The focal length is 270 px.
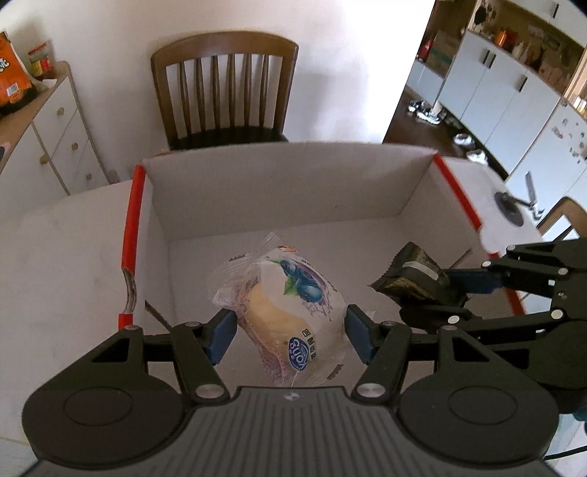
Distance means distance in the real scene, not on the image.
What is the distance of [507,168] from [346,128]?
1.462 m

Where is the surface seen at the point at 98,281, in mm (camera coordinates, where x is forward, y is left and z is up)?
(233, 199, -38)

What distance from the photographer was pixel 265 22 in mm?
652

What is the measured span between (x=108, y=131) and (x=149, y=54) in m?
0.325

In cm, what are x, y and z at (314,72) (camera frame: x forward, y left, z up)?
(86.3, -8.9, 62.9)

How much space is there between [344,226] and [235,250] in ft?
0.406

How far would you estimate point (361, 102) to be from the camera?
1.039 meters

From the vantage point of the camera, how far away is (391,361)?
0.072m

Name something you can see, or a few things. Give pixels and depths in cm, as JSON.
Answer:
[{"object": "white table", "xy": [62, 264], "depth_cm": 23.3}, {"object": "white blueberry-print bread packet", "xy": [290, 305], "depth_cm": 13.3}, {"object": "open white cardboard box", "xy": [286, 191], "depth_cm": 24.8}, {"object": "brown wooden chair", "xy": [232, 91], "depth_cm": 81.1}]

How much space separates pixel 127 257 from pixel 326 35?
96.3 centimetres

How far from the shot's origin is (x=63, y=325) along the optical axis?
0.200m

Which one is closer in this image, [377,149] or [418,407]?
[418,407]

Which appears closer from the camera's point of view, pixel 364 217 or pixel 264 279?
pixel 264 279

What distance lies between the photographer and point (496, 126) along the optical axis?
152.3 centimetres

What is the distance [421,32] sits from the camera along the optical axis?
0.754 metres

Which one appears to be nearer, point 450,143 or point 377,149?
point 377,149

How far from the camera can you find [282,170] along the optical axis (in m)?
0.225

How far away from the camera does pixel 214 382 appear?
0.208 feet
